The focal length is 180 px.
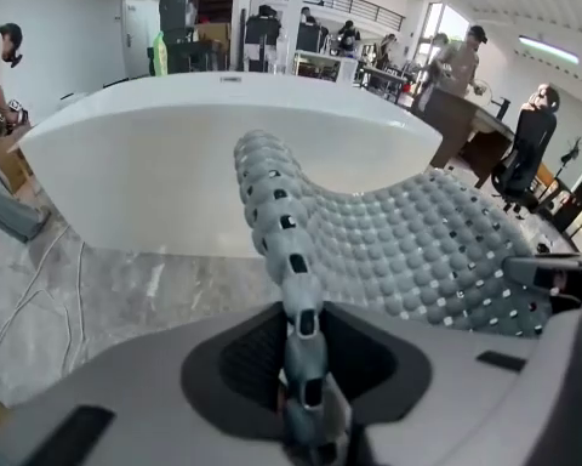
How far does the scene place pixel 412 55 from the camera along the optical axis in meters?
4.372

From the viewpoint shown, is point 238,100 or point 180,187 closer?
point 238,100

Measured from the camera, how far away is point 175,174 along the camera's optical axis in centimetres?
39.6

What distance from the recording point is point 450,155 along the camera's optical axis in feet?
3.180

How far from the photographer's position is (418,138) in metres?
0.351

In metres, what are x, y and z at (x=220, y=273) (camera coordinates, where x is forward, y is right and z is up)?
(0.678, -0.268, -0.156)

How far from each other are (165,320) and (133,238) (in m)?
0.323

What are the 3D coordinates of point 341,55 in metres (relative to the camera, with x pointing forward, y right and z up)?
(2.940, 1.083, 3.994)

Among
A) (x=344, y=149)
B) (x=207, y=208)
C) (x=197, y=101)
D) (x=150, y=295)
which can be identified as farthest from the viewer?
(x=150, y=295)

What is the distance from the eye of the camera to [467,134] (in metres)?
0.801

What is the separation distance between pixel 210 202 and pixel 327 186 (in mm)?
320

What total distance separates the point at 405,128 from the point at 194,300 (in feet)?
2.671

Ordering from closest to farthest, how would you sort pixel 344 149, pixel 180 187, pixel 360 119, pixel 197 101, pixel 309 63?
pixel 197 101 < pixel 360 119 < pixel 344 149 < pixel 180 187 < pixel 309 63

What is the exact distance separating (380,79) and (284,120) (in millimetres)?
4065

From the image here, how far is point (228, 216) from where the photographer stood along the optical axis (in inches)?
20.83

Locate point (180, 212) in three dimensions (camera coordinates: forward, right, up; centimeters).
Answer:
(50.2, -32.9, 5.4)

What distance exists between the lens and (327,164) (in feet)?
1.331

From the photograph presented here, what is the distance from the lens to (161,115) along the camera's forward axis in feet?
0.929

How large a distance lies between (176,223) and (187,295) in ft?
0.854

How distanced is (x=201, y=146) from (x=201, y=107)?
0.084 metres

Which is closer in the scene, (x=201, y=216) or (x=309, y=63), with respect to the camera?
(x=201, y=216)

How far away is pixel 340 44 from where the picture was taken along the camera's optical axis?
2872 millimetres
